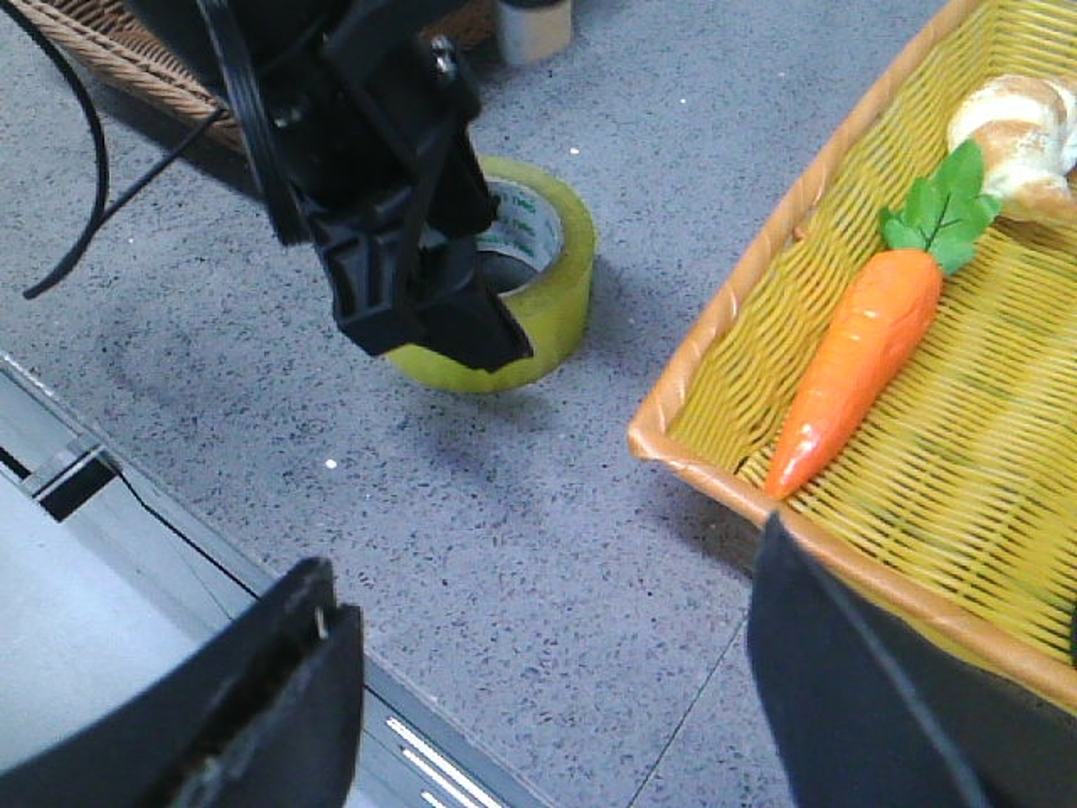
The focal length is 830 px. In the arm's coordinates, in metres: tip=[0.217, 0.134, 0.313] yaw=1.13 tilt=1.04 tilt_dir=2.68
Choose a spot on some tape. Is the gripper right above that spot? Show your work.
Tape: at (544, 228)
Where the gripper would land: below the image
Offset right in the image ≈ 0.004 m
Offset up in the image ≈ 0.263 m
Image right, in the arm's axes = (cos(yaw), sin(yaw)) = (cos(1.13), sin(1.13)) = (0.427, 0.904)
Image up, in the arm's axes = (-sin(yaw), cos(yaw)) = (-0.904, 0.427)
Move = offset right × image right + offset up × image up = 0.004 × (0.427, 0.904) + 0.263 × (-0.904, 0.427) = (-0.236, 0.116) m
Target = tip + move = (0.217, 0.134) + (-0.236, 0.116) = (-0.019, 0.250) m
Distance to move = √((-0.236)² + 0.116²) = 0.263 m
Lined up (within 0.02 m)? 0.263 ≥ 0.02, so no
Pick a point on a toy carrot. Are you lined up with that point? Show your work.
Toy carrot: at (884, 312)
Where the gripper would land: below the image
Offset right in the image ≈ 0.150 m
Offset up in the image ≈ 0.201 m
Image right, in the arm's axes = (cos(yaw), sin(yaw)) = (cos(1.13), sin(1.13)) = (0.427, 0.904)
Image up, in the arm's axes = (-sin(yaw), cos(yaw)) = (-0.904, 0.427)
Move = offset right × image right + offset up × image up = 0.150 × (0.427, 0.904) + 0.201 × (-0.904, 0.427) = (-0.118, 0.221) m
Target = tip + move = (0.217, 0.134) + (-0.118, 0.221) = (0.099, 0.355) m
Distance to move = √((-0.118)² + 0.221²) = 0.251 m
Lined up (within 0.02 m)? 0.251 ≥ 0.02, so no
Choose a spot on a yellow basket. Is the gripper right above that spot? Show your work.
Yellow basket: at (944, 514)
Where the gripper would land: below the image
Offset right in the image ≈ 0.166 m
Offset up in the image ≈ 0.125 m
Image right, in the arm's axes = (cos(yaw), sin(yaw)) = (cos(1.13), sin(1.13)) = (0.427, 0.904)
Image up, in the arm's axes = (-sin(yaw), cos(yaw)) = (-0.904, 0.427)
Move = offset right × image right + offset up × image up = 0.166 × (0.427, 0.904) + 0.125 × (-0.904, 0.427) = (-0.042, 0.203) m
Target = tip + move = (0.217, 0.134) + (-0.042, 0.203) = (0.175, 0.337) m
Distance to move = √((-0.042)² + 0.203²) = 0.207 m
Lined up (within 0.02 m)? 0.207 ≥ 0.02, so no
